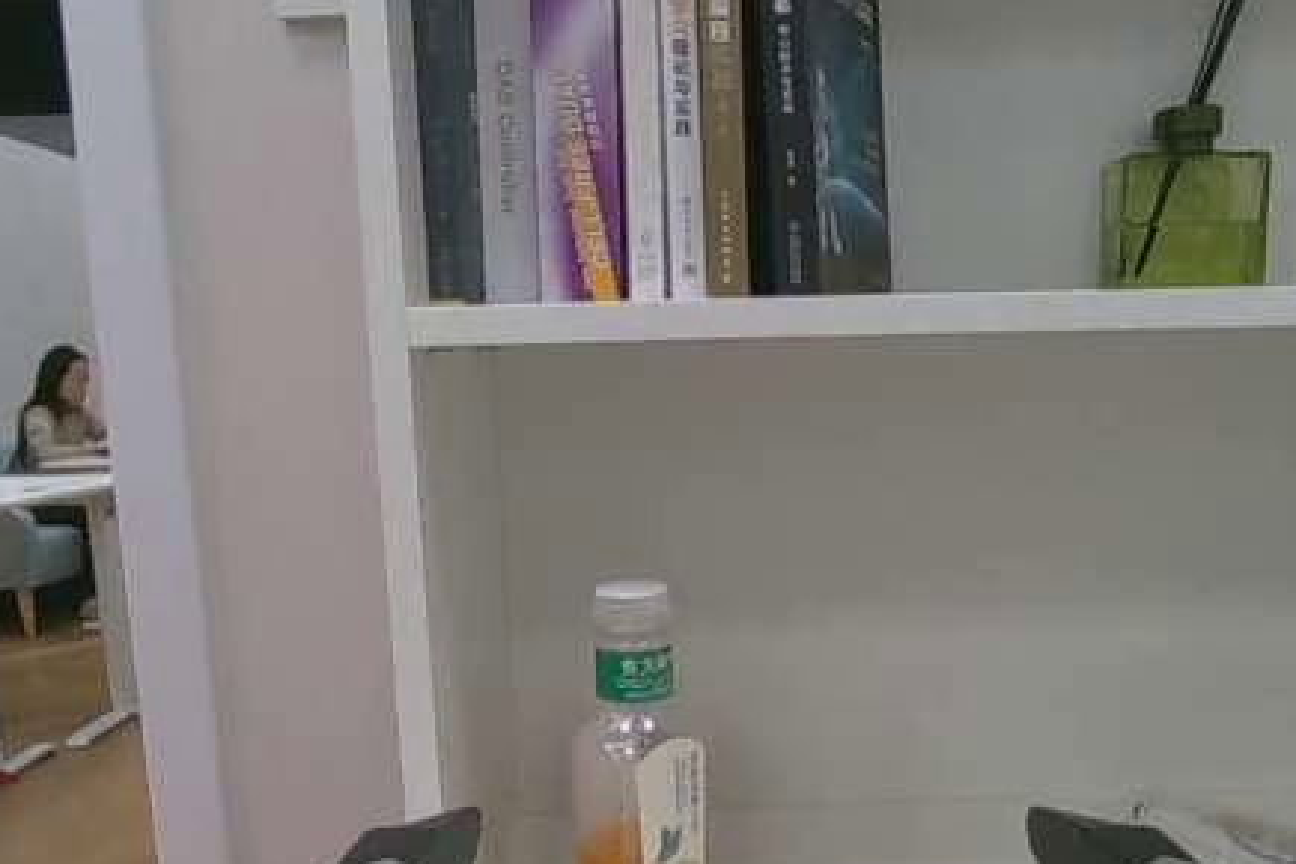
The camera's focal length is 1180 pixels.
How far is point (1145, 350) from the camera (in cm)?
54.9
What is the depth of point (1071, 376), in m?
0.781
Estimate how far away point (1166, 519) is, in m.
0.799
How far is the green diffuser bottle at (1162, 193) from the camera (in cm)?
70.5
